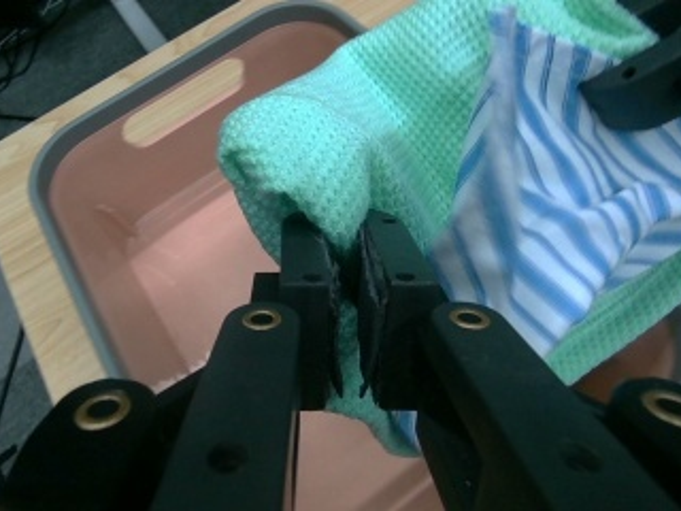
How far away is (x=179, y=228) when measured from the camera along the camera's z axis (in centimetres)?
30.3

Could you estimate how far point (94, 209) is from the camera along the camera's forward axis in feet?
0.88

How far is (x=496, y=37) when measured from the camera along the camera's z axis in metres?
0.11

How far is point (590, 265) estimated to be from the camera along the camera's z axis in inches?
4.02

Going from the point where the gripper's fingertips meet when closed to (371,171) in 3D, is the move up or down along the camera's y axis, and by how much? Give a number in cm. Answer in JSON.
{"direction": "up", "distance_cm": 2.2}

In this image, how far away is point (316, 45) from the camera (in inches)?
11.11

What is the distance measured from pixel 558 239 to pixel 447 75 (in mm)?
50

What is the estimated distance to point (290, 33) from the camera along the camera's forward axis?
27.7cm

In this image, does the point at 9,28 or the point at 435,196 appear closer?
the point at 435,196

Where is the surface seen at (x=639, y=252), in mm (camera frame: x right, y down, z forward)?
(75, -1, 121)

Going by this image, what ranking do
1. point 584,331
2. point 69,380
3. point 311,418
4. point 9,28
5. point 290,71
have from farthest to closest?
point 9,28 > point 290,71 > point 69,380 > point 311,418 > point 584,331

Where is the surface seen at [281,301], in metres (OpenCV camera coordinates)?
(-0.010, 0.008, 0.081)

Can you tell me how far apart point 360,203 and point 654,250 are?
0.08m

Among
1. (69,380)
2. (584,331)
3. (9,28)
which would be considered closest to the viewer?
(584,331)

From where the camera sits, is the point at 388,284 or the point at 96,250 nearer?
the point at 388,284

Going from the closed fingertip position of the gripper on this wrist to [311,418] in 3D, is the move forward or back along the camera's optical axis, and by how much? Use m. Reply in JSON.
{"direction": "forward", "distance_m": 0.129}

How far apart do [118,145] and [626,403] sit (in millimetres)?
273

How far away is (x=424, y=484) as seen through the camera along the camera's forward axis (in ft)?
0.75

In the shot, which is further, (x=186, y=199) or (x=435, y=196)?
(x=186, y=199)

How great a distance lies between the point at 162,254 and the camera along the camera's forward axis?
29.6 centimetres

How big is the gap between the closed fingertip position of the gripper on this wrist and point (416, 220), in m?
0.02

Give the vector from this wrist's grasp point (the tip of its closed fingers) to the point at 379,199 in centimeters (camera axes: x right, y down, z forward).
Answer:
(0.8, -1.6, 0.3)

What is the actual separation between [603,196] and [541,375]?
2.57 inches

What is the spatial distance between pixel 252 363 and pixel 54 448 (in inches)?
1.02

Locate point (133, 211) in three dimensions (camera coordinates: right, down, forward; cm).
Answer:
(-13.8, -2.9, 29.7)

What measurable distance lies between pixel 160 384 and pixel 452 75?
0.18 metres

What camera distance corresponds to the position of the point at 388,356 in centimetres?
8.2
